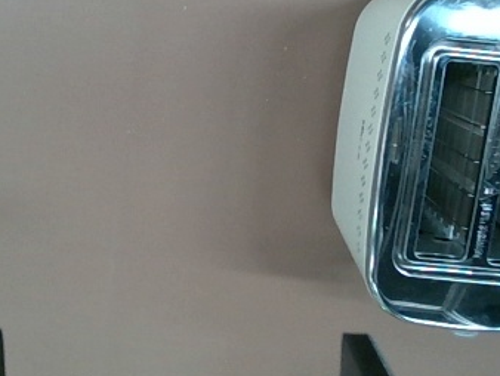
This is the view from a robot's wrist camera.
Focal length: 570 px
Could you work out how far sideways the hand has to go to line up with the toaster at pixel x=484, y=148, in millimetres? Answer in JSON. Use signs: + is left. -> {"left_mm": -197}
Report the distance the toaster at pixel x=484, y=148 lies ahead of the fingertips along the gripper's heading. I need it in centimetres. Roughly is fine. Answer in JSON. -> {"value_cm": 23}
